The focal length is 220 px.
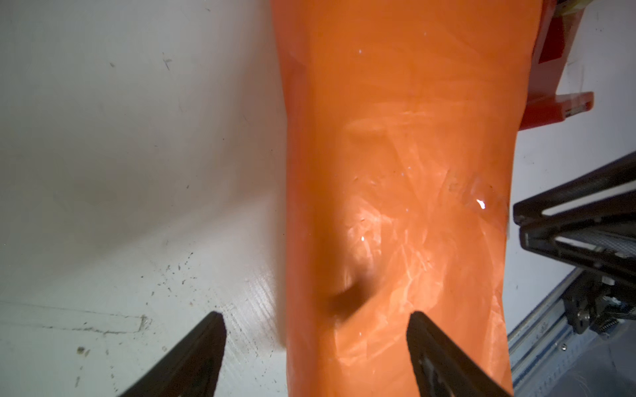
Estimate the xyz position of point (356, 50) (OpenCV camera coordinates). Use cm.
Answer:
(1.5, -5.3, 8.5)

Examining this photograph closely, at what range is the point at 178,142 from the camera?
146 millimetres

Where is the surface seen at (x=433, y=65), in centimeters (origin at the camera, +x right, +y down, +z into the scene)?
(5.0, -5.3, 9.5)

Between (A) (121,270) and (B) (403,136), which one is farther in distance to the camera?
(A) (121,270)

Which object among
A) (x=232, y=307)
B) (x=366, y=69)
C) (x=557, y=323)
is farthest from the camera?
(x=557, y=323)

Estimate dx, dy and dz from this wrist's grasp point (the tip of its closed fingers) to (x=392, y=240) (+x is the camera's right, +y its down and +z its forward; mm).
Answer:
(38, -31, 17)

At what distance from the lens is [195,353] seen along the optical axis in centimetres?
7.3

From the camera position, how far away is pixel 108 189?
0.447ft

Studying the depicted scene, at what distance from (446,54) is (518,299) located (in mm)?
329

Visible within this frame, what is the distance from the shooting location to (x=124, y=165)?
0.14 meters

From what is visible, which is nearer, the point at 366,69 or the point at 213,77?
the point at 366,69

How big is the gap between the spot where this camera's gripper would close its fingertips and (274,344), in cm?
11.2

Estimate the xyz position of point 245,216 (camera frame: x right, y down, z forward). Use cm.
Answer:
(-5.3, 1.3, 16.4)

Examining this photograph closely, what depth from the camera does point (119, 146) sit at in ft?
0.45

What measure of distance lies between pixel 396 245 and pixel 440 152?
47mm

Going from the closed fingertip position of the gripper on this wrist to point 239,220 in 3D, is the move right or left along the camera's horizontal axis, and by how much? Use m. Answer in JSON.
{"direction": "left", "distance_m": 0.056}

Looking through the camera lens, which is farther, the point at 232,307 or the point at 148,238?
the point at 232,307

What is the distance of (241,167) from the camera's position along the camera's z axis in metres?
0.16

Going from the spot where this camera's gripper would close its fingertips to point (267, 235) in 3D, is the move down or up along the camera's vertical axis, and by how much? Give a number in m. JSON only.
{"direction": "up", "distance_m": 0.024}

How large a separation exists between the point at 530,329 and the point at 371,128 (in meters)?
0.39

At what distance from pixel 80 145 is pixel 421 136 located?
189mm

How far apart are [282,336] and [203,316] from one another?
0.06m

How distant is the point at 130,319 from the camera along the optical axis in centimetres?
14.7

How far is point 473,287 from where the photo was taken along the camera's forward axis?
0.426 ft

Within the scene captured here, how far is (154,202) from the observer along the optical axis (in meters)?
0.14

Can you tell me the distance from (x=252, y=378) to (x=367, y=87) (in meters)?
0.21

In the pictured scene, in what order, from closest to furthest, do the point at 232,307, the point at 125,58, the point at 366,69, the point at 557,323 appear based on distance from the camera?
1. the point at 366,69
2. the point at 125,58
3. the point at 232,307
4. the point at 557,323
